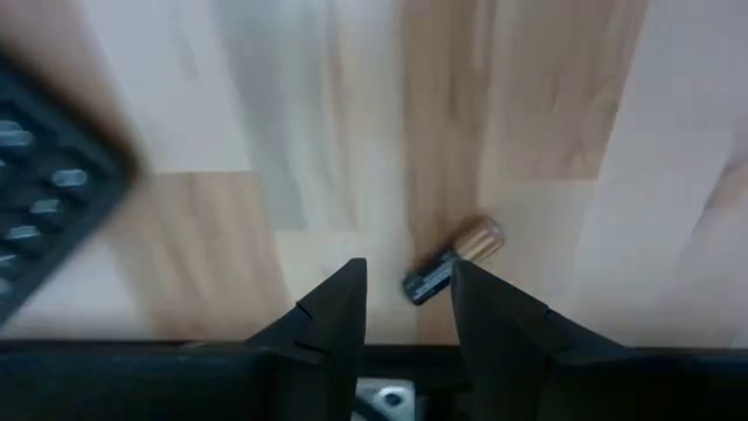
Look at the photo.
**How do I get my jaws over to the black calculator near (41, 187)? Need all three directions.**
5.3 inches to the left / 0.7 inches up / 1.5 inches forward

